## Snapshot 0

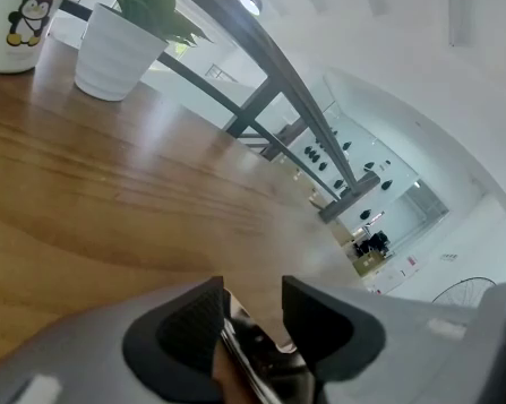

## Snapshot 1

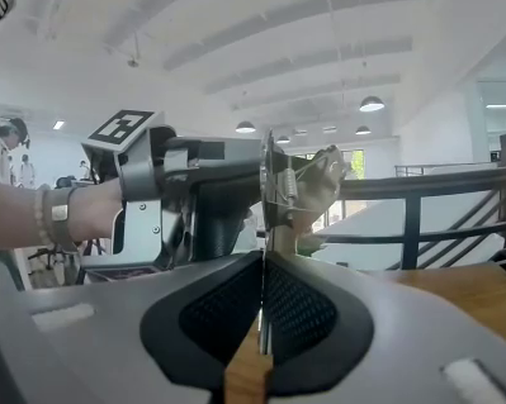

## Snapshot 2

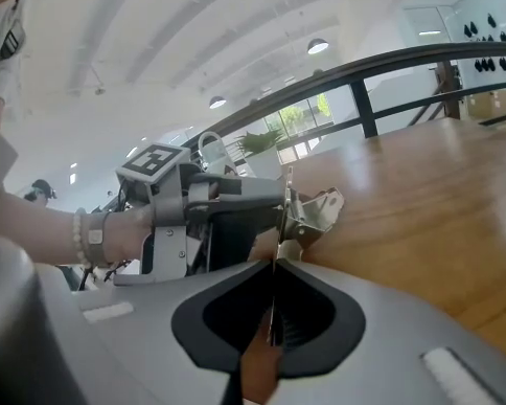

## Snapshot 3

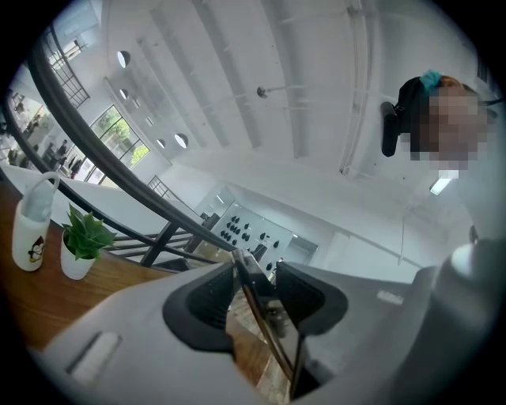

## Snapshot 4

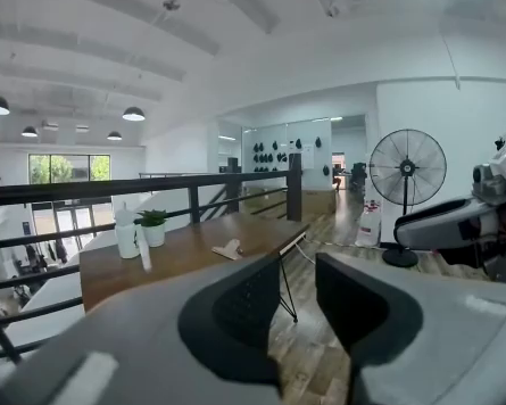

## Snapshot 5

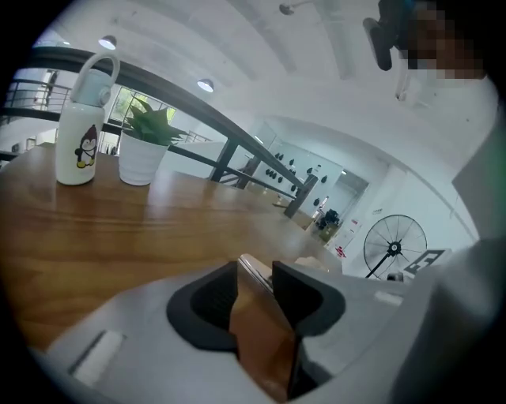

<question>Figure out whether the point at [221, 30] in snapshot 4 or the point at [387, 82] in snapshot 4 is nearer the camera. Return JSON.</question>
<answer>{"answer": "point at [387, 82] in snapshot 4"}</answer>
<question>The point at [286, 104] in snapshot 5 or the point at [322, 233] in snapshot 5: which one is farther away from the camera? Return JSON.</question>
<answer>{"answer": "point at [322, 233] in snapshot 5"}</answer>
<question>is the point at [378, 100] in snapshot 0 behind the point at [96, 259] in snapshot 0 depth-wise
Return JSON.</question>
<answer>{"answer": true}</answer>
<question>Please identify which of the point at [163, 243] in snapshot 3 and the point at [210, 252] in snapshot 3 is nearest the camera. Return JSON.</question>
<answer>{"answer": "point at [163, 243] in snapshot 3"}</answer>
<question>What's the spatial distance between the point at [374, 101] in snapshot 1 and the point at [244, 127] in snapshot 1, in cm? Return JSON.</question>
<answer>{"answer_cm": 304.3}</answer>
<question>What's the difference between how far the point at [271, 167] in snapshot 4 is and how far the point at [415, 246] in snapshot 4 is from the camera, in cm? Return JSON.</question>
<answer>{"answer_cm": 460.7}</answer>
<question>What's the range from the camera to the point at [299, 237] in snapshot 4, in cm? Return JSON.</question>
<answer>{"answer_cm": 87.6}</answer>
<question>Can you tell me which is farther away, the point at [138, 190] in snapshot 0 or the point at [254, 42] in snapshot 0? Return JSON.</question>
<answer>{"answer": "point at [254, 42] in snapshot 0"}</answer>
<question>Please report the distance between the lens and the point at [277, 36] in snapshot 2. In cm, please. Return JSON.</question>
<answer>{"answer_cm": 286.9}</answer>
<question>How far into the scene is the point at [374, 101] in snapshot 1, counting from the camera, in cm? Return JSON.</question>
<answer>{"answer_cm": 283.7}</answer>
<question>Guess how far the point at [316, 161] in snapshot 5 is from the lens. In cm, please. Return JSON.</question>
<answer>{"answer_cm": 340.5}</answer>
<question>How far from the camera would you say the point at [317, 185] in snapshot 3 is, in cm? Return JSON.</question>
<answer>{"answer_cm": 228.4}</answer>
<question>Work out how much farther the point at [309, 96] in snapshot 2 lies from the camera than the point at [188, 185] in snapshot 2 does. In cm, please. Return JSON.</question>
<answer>{"answer_cm": 36.7}</answer>
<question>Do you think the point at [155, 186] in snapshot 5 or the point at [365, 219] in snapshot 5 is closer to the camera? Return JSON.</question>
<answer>{"answer": "point at [155, 186] in snapshot 5"}</answer>
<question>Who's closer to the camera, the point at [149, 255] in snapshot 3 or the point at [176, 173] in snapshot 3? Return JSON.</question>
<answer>{"answer": "point at [149, 255] in snapshot 3"}</answer>
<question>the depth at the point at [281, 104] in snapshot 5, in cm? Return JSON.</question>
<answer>{"answer_cm": 222.1}</answer>
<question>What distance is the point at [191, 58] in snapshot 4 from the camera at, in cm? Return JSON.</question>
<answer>{"answer_cm": 310.7}</answer>
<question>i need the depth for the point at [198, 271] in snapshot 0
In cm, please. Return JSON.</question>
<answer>{"answer_cm": 11.8}</answer>
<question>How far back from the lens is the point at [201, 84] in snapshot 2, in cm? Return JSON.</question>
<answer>{"answer_cm": 440.7}</answer>
